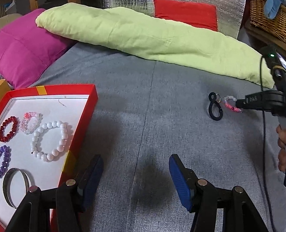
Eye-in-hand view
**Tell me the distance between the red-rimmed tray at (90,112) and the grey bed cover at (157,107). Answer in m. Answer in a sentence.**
A straight line from the red-rimmed tray at (90,112) to the grey bed cover at (157,107) would be 0.105 metres long.

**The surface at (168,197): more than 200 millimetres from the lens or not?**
no

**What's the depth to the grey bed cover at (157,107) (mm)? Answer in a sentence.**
The range from the camera to the grey bed cover at (157,107) is 217 millimetres.

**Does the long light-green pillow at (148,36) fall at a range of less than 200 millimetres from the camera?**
no

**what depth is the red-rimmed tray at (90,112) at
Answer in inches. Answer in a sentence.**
From where the picture was taken, the red-rimmed tray at (90,112) is about 7.1 inches away.

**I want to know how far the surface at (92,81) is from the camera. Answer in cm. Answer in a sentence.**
The distance between the lens and the surface at (92,81) is 25.6 centimetres.

